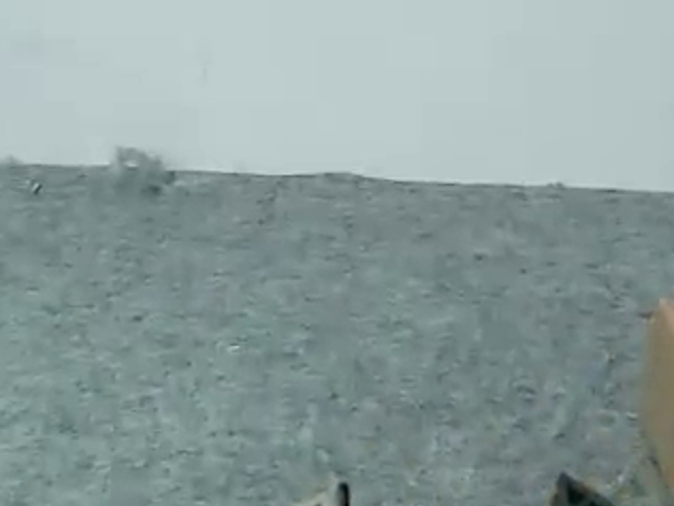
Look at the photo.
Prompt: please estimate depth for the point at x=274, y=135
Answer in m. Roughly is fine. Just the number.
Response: 0.60

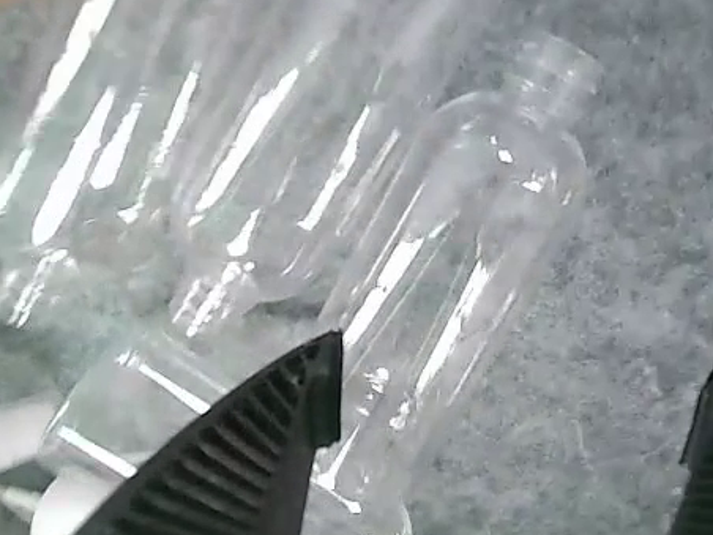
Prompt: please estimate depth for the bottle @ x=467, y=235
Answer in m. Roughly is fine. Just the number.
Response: 0.18

